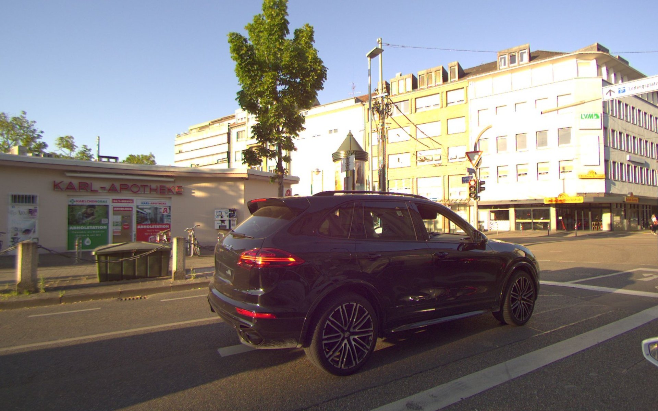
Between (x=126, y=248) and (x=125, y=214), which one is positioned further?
(x=125, y=214)

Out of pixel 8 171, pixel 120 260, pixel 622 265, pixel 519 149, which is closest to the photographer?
pixel 120 260

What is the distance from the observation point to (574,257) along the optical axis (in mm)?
11588

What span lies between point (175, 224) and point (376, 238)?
53.6 feet

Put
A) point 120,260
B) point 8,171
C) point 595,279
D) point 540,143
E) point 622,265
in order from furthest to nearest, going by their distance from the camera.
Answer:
1. point 540,143
2. point 8,171
3. point 622,265
4. point 120,260
5. point 595,279

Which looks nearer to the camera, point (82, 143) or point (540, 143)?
point (82, 143)

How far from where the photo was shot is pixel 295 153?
51.8 meters

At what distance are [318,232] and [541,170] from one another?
37352mm

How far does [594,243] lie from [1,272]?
23.1 metres

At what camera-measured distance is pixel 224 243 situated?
11.1ft

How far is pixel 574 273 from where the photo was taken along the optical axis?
839cm

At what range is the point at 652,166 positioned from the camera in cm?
3993

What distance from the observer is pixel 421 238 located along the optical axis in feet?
12.7

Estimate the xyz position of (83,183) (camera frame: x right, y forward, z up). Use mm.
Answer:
(-11417, 15513, 1095)

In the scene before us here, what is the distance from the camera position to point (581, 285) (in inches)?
273

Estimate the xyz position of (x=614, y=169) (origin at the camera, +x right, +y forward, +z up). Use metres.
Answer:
(28.52, 34.02, 3.71)

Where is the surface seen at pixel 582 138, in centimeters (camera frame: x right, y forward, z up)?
(2376, 3191, 629)

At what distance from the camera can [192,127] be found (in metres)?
66.5

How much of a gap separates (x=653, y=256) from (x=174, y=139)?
7378cm

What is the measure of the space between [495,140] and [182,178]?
35390 millimetres

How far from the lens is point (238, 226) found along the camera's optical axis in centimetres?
346

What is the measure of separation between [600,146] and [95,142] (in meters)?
52.5
